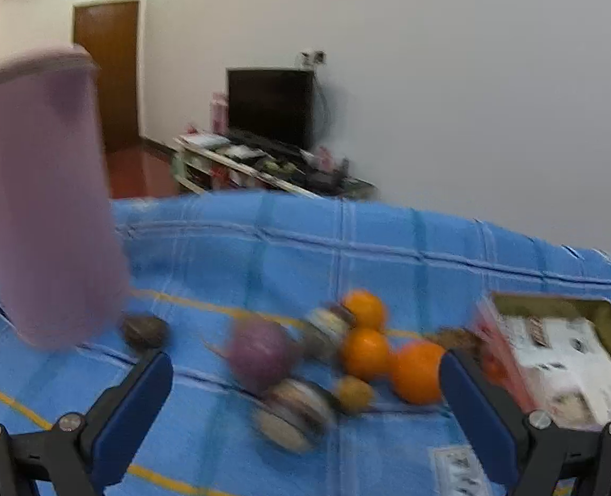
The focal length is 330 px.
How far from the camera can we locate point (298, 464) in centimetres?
15.7

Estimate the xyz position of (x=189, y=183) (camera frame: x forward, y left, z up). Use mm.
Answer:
(2305, 874, 494)

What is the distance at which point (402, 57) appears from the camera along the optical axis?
1.246m

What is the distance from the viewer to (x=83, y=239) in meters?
0.202

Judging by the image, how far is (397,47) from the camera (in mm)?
1240

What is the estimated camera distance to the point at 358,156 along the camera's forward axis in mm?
1610

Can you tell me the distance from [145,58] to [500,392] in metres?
4.485

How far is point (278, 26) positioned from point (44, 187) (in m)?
2.022

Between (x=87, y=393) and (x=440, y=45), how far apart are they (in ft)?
5.002

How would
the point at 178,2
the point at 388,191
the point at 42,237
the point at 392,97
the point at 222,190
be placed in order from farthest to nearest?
the point at 178,2, the point at 222,190, the point at 388,191, the point at 392,97, the point at 42,237

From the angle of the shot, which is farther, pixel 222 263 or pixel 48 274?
pixel 222 263

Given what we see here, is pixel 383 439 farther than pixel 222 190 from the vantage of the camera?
No

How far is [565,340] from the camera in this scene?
0.245 m

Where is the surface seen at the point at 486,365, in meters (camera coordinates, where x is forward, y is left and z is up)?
(0.217, -0.144, -0.092)

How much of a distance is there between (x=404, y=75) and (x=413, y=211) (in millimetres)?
1253

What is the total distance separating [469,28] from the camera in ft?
3.192

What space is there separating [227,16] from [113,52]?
2.179m

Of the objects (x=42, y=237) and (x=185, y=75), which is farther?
(x=185, y=75)

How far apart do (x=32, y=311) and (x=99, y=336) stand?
0.063 meters

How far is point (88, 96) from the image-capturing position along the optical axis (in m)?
0.178

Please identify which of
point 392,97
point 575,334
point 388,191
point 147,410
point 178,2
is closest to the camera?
point 147,410

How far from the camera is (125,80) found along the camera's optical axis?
3.276m

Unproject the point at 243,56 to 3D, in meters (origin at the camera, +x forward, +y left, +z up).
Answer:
(1.976, 0.436, 1.361)
